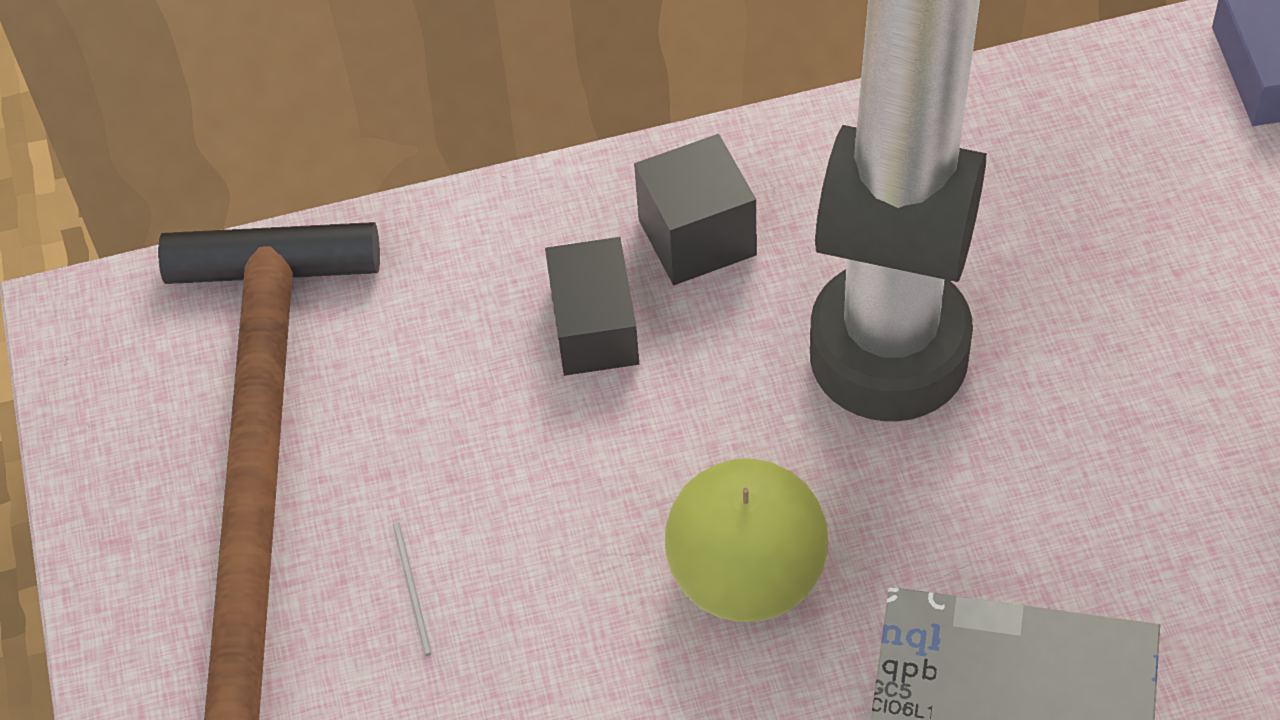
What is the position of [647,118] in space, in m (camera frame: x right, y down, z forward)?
(0.006, -0.190, 1.746)

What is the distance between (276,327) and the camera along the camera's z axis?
1.111m

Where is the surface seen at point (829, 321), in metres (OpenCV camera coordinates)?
(0.092, -0.019, 1.082)

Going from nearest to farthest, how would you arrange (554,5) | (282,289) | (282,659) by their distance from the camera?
(282,659), (282,289), (554,5)

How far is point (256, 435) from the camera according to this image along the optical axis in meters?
1.073

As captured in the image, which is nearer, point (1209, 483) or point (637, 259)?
point (1209, 483)

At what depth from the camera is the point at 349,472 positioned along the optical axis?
1088 millimetres

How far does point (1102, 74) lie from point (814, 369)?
0.835 ft

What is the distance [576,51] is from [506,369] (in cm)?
59.4

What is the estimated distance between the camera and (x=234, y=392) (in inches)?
43.06

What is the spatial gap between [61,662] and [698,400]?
1.078ft

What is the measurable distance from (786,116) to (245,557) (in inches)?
15.07

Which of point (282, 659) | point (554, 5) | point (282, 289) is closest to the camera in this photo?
point (282, 659)

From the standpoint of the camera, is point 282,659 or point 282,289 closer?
point 282,659

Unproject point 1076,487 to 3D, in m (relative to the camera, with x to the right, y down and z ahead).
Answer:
(0.209, 0.061, 1.064)

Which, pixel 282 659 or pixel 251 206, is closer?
pixel 282 659

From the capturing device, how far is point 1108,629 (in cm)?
93.3

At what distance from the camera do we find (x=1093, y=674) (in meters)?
0.922

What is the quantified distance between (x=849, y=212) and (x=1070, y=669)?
220 mm

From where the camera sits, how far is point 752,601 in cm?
99.0

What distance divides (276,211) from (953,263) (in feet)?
2.796

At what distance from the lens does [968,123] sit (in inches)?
46.94

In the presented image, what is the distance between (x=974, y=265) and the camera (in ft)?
3.739
